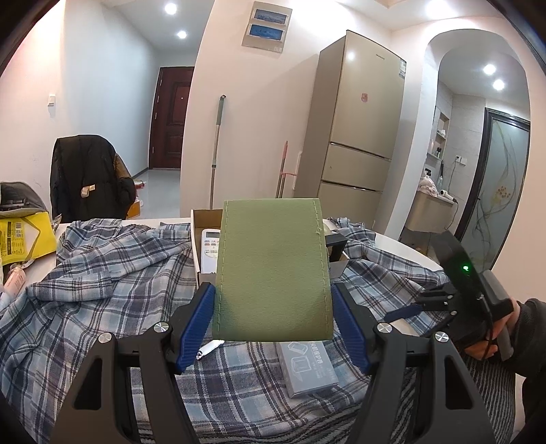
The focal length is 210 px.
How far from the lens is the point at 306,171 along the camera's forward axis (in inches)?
58.83

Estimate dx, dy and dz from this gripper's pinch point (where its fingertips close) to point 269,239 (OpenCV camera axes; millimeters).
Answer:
(-2, -29, 2)

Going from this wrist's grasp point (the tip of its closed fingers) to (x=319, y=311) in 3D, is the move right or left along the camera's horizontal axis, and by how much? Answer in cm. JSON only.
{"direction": "right", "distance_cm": 2.7}

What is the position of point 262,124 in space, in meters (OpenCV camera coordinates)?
(-0.075, -0.806, 1.457)

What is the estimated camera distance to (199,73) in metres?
1.162

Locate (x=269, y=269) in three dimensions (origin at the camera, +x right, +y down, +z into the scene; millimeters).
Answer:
(-2, 23, 123)

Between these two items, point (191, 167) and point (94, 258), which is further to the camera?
point (191, 167)

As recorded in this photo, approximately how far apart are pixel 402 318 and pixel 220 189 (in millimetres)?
1562

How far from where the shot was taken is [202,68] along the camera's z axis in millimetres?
1148

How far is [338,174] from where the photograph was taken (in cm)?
124.5

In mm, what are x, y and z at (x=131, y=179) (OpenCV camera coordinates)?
(-920, -331, 1117)

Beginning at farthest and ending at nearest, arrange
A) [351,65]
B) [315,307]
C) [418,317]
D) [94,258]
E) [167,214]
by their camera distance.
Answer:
[167,214] → [351,65] → [418,317] → [94,258] → [315,307]

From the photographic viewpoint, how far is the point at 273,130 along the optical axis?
58.72 inches

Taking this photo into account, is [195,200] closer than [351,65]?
No

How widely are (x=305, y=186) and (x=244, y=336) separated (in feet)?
4.855

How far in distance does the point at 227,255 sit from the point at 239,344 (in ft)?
0.423

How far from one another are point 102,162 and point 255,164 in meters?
1.126

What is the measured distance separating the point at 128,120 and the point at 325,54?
286.2 centimetres

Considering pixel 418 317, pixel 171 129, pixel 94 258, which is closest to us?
pixel 94 258

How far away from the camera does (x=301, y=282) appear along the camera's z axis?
0.118m

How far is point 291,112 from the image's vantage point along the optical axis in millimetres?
1448

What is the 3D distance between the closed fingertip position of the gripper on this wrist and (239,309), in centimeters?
2.8

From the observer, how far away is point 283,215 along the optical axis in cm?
14.1

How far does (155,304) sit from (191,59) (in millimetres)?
4547

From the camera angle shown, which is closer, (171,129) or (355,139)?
(355,139)

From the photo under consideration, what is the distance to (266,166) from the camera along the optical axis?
1.608 m

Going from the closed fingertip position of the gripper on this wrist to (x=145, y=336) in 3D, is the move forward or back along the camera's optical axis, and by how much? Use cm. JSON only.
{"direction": "back", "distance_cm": 6.5}
